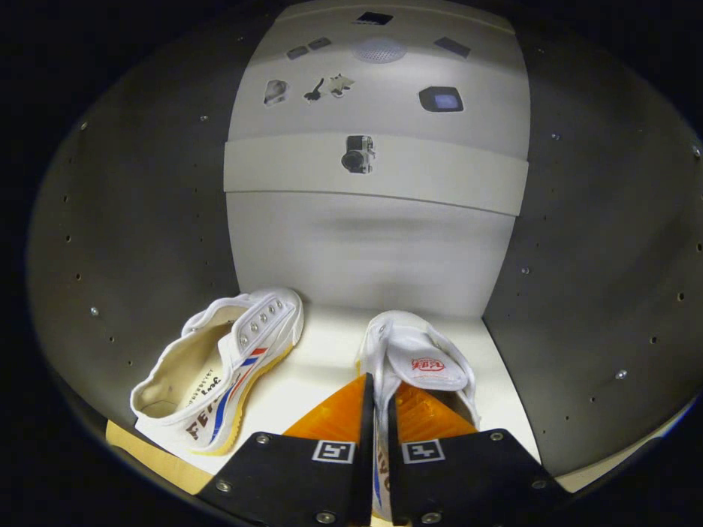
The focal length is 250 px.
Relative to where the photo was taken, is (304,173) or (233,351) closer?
(233,351)

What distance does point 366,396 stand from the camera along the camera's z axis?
111 millimetres

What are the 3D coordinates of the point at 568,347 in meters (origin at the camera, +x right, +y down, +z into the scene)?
(0.140, 0.062, 0.105)

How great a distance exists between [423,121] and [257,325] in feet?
0.857

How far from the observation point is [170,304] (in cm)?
18.6

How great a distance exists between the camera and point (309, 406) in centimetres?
16.5

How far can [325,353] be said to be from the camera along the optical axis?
0.759 feet

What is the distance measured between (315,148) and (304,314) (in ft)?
0.716

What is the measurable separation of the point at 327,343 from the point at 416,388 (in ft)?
0.484

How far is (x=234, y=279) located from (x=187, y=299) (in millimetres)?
92

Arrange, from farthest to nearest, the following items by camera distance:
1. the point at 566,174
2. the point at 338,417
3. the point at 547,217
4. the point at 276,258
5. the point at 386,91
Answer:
1. the point at 276,258
2. the point at 386,91
3. the point at 547,217
4. the point at 566,174
5. the point at 338,417

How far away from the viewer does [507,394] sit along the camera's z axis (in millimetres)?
158

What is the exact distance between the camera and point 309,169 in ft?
0.763

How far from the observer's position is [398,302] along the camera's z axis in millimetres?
282

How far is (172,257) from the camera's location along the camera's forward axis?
189mm

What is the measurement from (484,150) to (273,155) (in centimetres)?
21.6

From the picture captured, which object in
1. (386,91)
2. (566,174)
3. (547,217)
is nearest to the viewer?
(566,174)

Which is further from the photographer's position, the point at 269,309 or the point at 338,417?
the point at 269,309

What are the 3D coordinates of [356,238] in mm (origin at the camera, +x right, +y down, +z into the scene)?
(5, -30, 255)

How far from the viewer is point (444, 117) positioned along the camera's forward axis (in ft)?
0.633

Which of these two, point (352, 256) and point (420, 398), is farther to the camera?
point (352, 256)

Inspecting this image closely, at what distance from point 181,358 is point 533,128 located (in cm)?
38.9

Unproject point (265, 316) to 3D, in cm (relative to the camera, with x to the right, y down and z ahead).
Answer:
(-7.4, 5.0, 19.5)
